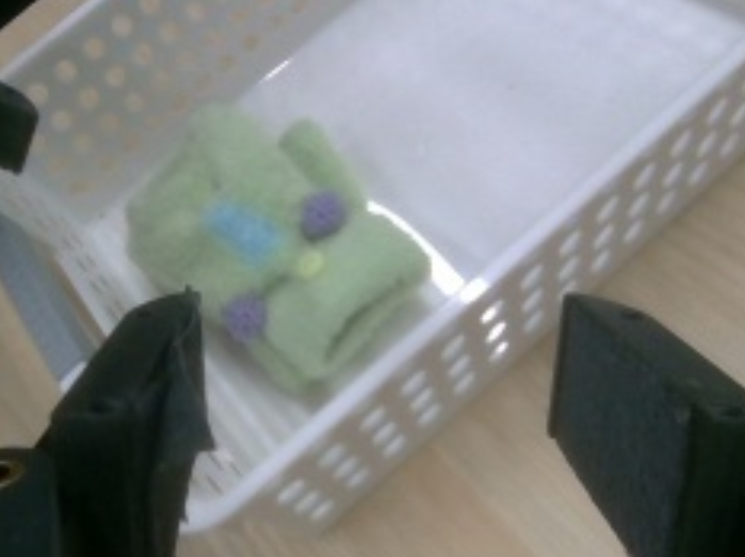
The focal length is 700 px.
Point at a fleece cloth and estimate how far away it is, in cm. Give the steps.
Pixel: (257, 232)
Edge pixels: (212, 317), (342, 159)
Size in the image = √((342 − 212)² + (317 − 159)²) = 205 px
Actual size ≈ 7.6 cm
Distance from the camera = focal length × actual size ÷ size in the image = 700 × 7.6 ÷ 205 = 26.0 cm
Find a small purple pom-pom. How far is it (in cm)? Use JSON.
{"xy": [324, 206], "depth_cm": 24.3}
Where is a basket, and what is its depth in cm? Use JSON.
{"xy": [545, 62], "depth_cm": 29.3}
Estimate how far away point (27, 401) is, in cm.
30.0
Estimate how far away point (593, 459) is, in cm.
9.0
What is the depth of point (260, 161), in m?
0.246
